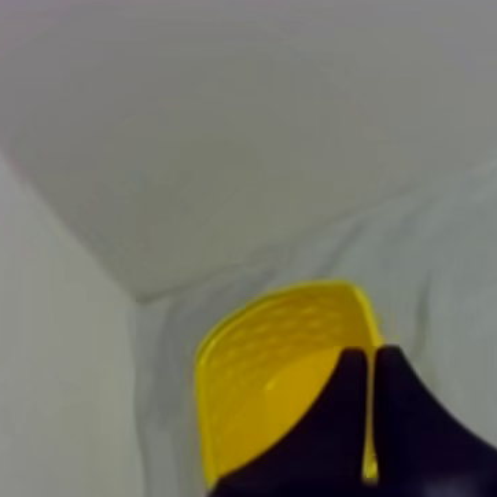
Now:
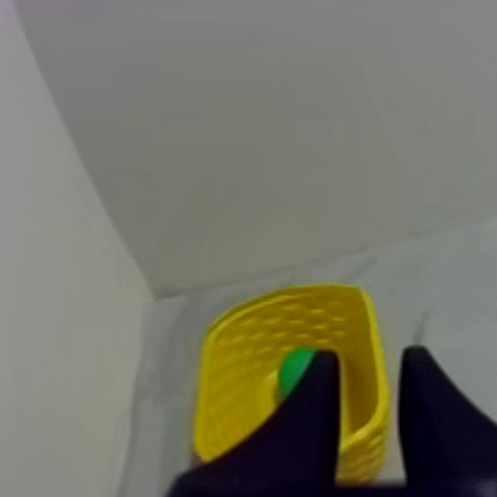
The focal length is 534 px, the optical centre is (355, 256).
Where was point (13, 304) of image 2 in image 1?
out of view
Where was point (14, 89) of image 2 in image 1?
out of view
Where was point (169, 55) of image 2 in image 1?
[96, 54]
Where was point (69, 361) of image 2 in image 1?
[62, 412]
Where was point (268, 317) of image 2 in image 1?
[258, 324]
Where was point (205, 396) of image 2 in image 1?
[209, 428]
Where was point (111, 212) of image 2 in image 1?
[72, 228]
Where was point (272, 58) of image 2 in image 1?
[211, 34]
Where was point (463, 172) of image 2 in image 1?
[443, 119]
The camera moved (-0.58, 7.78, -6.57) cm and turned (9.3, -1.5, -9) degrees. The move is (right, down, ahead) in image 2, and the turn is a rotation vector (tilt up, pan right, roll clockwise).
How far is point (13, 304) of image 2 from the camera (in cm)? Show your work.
In image 1: out of view, so can't triangulate
Estimated depth ≈ 46.8 cm
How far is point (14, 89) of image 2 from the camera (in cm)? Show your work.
In image 1: out of view, so can't triangulate
Estimated depth ≈ 52.8 cm
